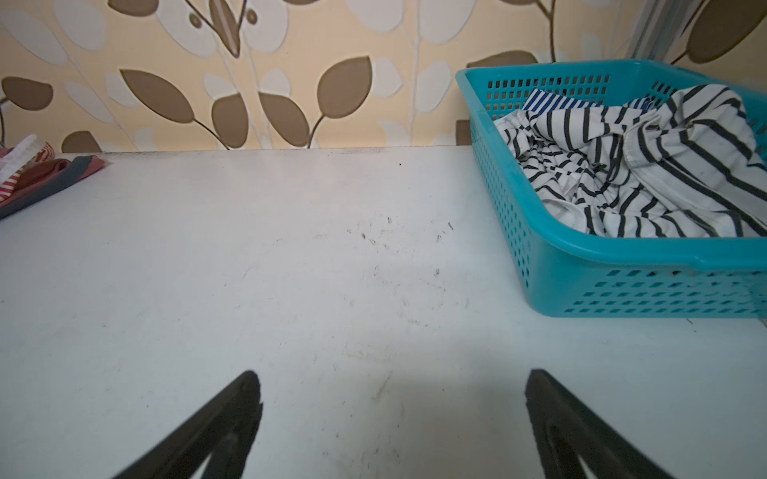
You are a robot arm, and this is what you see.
* **alignment offset from the gripper's centerline to the teal plastic basket seen at (x=580, y=244):** 0.094 meters to the right and 0.026 meters up.
* **alignment offset from the gripper's centerline to the crumpled black-and-white striped garment seen at (x=647, y=166):** 0.256 meters to the right and 0.027 meters up.
* **the teal plastic basket seen at (x=580, y=244) distance along gripper axis:** 0.054 meters.
* **TCP approach distance the crumpled black-and-white striped garment seen at (x=647, y=166):** 0.205 meters.
